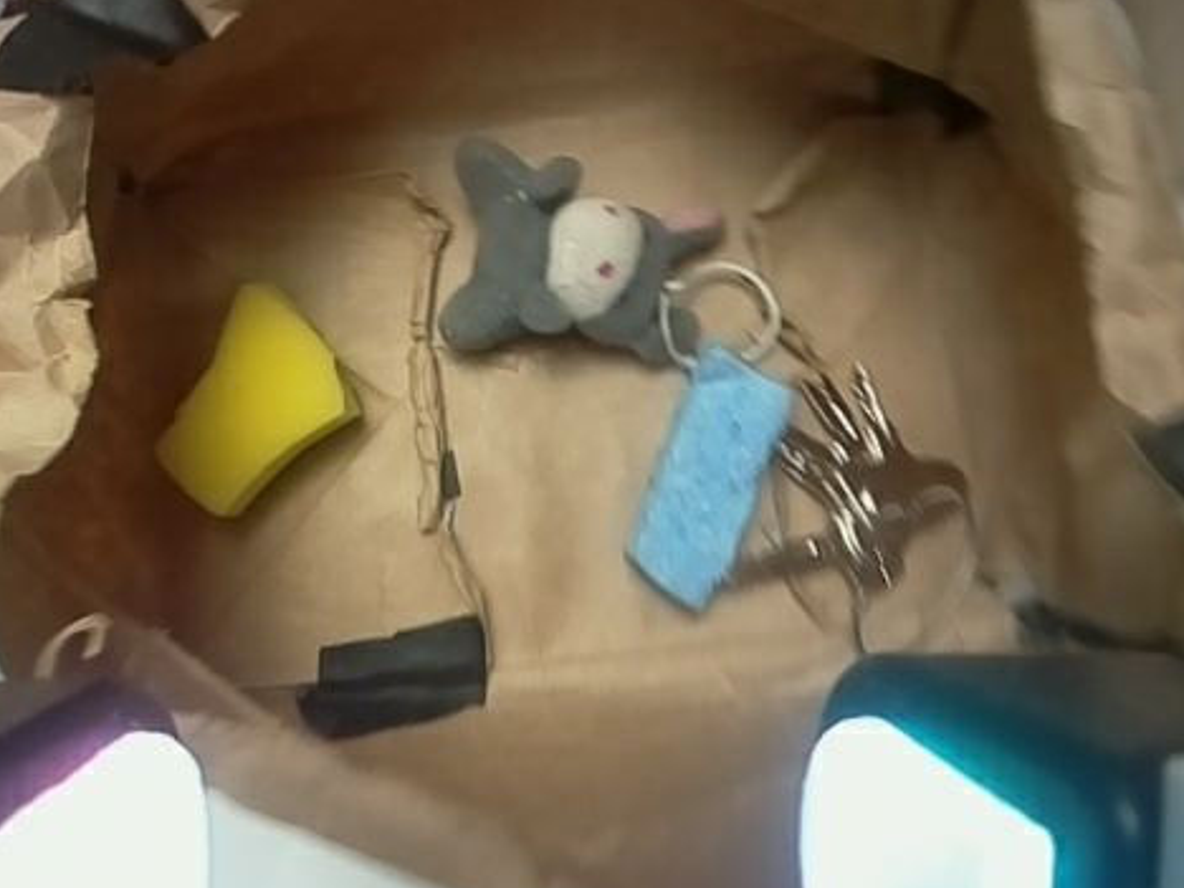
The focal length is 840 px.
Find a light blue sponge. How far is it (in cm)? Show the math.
Pixel: (734, 411)
Edges: (664, 591), (752, 367)
Apparent span = sqrt((752 - 664)**2 + (591 - 367)**2) = 241 px
Real span ~ 6.7 cm
Distance from the camera = focal length * real span / apparent span = 840 * 6.7 / 241 = 23.4 cm
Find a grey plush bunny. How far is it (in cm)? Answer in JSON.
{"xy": [560, 259], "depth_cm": 22.2}
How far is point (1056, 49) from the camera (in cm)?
14.6
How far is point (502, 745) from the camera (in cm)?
23.8
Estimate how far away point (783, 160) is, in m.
0.26
